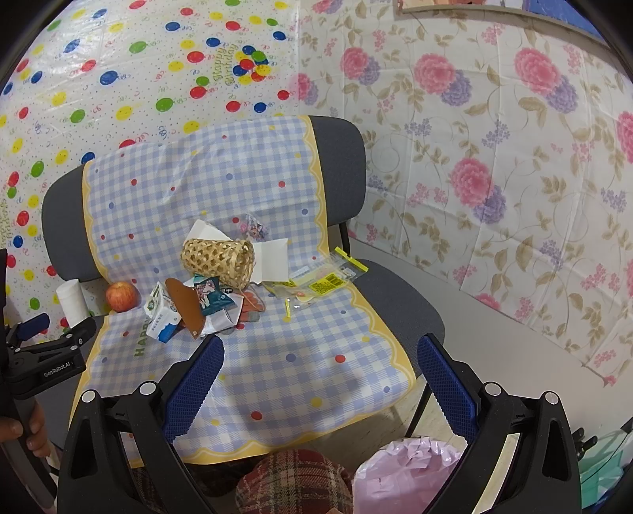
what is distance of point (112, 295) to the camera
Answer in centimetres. 39.9
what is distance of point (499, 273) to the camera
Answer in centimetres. 46.4
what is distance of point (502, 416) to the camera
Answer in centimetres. 4.8
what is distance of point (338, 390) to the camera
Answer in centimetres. 30.4
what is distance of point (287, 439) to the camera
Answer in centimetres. 27.8
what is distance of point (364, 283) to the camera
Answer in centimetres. 50.0
